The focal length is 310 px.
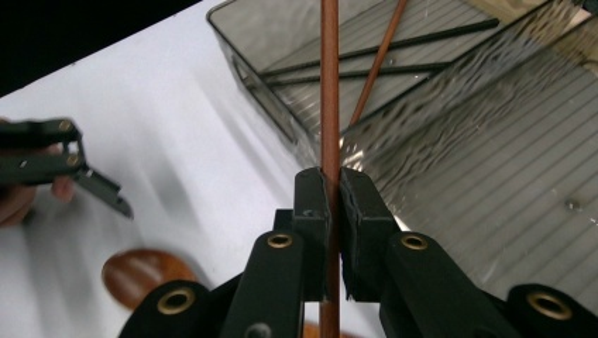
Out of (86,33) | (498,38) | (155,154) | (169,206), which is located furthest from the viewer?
(86,33)

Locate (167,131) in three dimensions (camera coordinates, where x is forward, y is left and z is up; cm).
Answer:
(28.3, 12.2, 3.5)

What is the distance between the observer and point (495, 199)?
21.2cm

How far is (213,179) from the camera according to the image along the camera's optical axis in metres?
0.252

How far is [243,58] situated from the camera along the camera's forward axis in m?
0.206

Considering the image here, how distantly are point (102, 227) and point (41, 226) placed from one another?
0.056 metres

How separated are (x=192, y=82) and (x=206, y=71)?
1.9cm

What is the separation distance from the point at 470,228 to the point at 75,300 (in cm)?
28.2

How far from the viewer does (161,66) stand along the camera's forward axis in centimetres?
32.7

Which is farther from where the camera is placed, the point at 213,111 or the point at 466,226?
the point at 213,111

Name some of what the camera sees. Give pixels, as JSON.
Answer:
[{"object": "chopstick", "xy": [329, 85]}]

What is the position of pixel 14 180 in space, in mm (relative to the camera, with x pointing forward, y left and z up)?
(171, 160, -7)

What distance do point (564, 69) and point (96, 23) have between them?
19.75 inches

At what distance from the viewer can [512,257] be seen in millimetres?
194

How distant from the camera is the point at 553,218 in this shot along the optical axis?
7.91 inches

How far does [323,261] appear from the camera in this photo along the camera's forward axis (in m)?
0.073

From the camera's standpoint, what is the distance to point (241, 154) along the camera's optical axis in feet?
0.853

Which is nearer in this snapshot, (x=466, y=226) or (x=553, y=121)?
(x=466, y=226)
